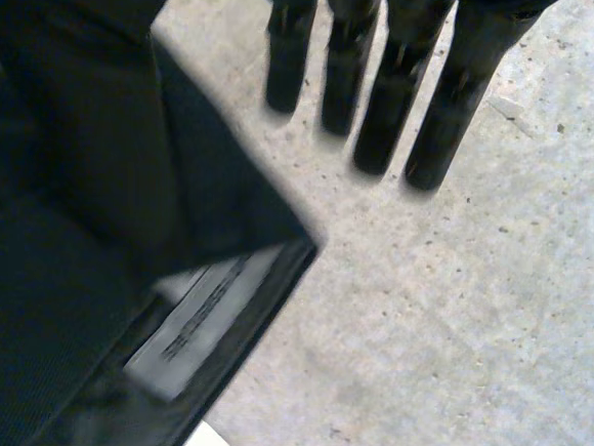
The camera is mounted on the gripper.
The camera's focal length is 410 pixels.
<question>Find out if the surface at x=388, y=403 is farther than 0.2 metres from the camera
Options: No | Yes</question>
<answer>Yes</answer>
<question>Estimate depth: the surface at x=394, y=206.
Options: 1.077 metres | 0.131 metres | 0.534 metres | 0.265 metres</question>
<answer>0.534 metres</answer>
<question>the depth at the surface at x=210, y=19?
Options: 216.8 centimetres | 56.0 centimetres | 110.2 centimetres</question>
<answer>56.0 centimetres</answer>
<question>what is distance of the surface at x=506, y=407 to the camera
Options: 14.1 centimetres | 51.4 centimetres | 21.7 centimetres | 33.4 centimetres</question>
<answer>51.4 centimetres</answer>
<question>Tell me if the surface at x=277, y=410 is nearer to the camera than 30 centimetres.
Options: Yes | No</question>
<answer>No</answer>
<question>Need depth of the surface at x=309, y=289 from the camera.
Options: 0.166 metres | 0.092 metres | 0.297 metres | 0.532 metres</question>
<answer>0.532 metres</answer>
